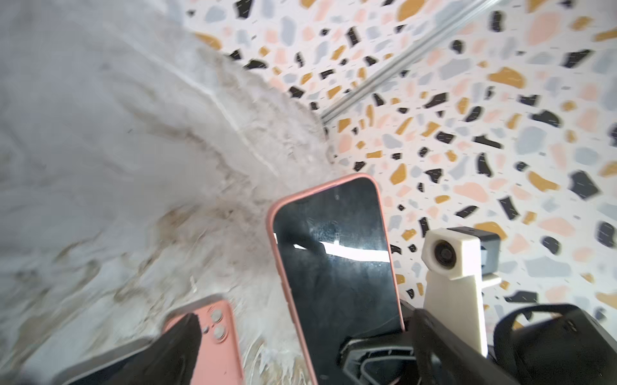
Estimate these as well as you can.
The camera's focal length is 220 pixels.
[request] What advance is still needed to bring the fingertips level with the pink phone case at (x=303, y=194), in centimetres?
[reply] 4.8
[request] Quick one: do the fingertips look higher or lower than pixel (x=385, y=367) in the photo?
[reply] higher
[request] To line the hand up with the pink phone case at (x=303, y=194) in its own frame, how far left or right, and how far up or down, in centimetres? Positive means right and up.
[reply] [0.1, 3.7]
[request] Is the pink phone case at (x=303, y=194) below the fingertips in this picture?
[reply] no
